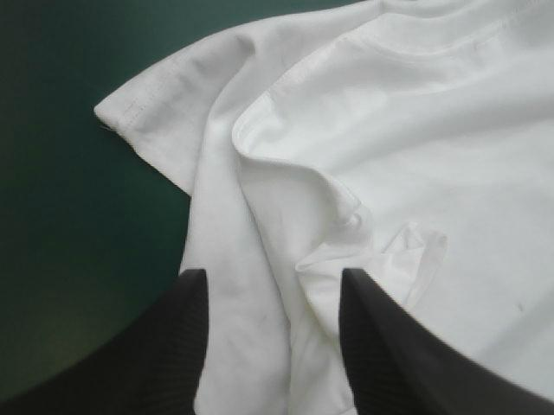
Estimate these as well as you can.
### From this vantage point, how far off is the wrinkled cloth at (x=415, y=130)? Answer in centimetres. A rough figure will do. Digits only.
27

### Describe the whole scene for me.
A piece of white fabric lies folded and rumpled across a dark green surface, filling the middle and right of the view. The bare surface shows on the left. Two dark gripper fingers reach in from the bottom edge.

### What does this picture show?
It shows a crumpled white cloth on a dark green surface, with two dark gripper fingers in front of it.

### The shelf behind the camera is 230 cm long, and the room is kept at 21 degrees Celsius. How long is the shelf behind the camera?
230 cm

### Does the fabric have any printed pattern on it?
No, the fabric looks plain, with only folds and creases showing.

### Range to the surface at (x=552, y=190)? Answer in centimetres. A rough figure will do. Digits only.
27

